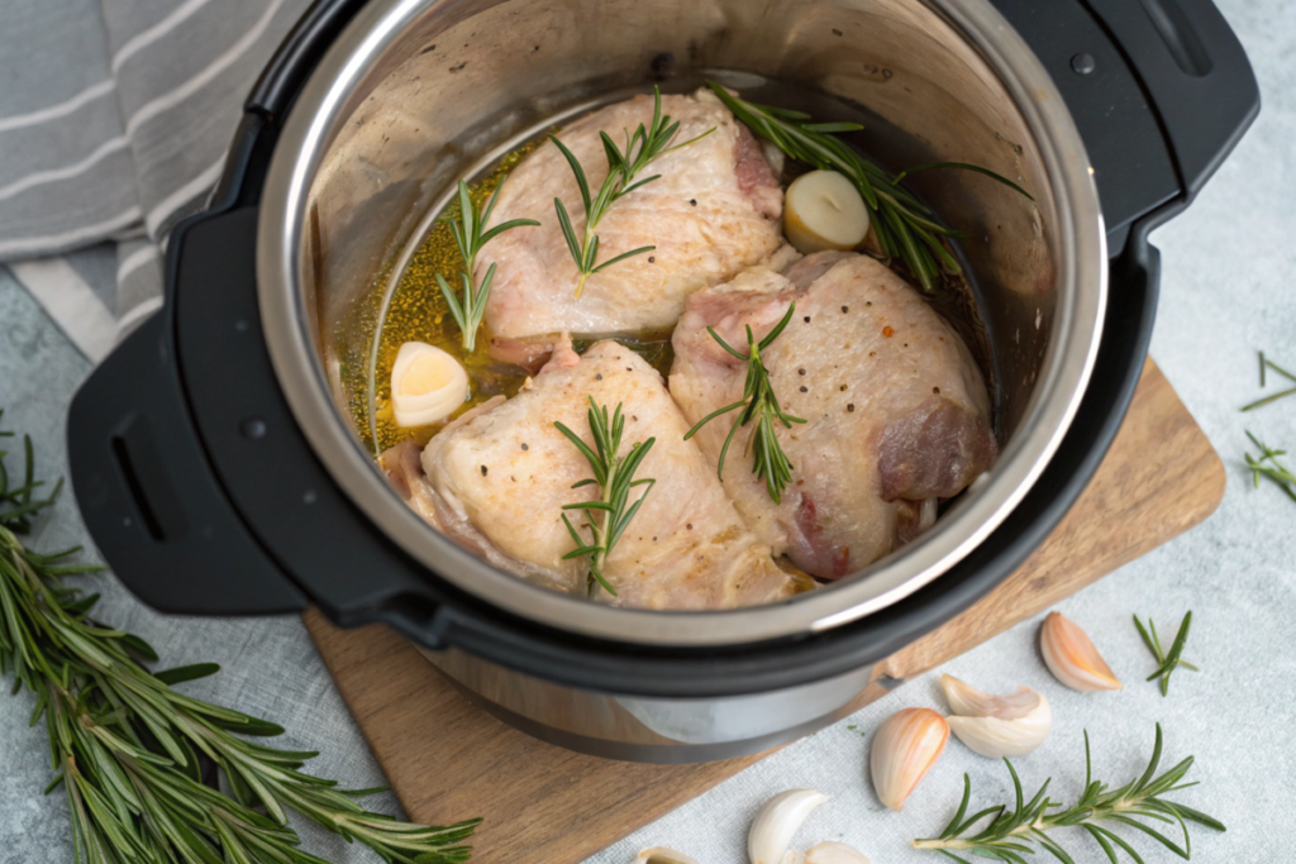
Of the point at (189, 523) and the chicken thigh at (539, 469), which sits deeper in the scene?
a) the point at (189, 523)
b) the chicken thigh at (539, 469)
b)
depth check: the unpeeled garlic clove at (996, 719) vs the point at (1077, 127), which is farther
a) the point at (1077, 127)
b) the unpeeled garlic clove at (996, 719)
b)
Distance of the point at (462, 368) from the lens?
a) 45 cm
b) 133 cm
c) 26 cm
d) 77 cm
a)
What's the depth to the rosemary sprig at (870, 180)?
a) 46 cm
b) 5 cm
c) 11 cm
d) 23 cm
a)
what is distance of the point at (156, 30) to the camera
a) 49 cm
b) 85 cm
a)
